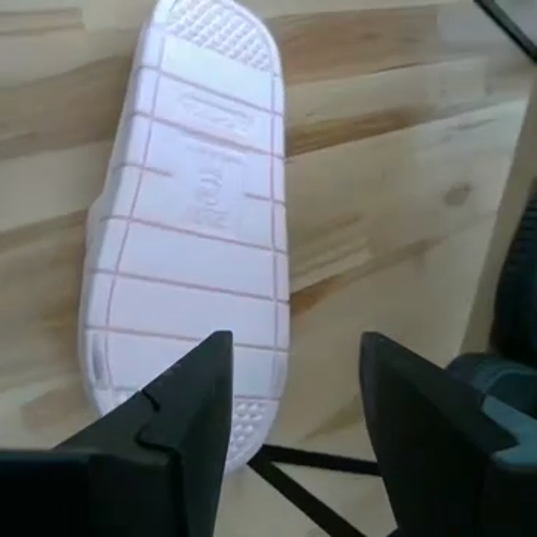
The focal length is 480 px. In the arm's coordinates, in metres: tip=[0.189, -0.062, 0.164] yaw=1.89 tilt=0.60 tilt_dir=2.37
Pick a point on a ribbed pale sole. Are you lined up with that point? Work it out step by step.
Ribbed pale sole: pixel (191, 209)
Where the gripper would land if lowered vertically: (140, 296)
Offset right in the picture ≈ 0.028 m
Offset up in the picture ≈ 0.039 m
Picture right, in the arm's axes = (cos(yaw), sin(yaw)) = (cos(1.89), sin(1.89)) = (-0.314, 0.949)
Picture up, in the arm's axes = (-sin(yaw), cos(yaw)) = (-0.949, -0.314)
Move = offset right × picture right + offset up × picture up = 0.028 × (-0.314, 0.949) + 0.039 × (-0.949, -0.314) = (-0.046, 0.014) m
New position = tip + move = (0.189, -0.062) + (-0.046, 0.014) = (0.143, -0.048) m
Length of the move = √((-0.046)² + 0.014²) = 0.048 m
Lined up (within 0.02 m)? 0.048 ≥ 0.02, so no
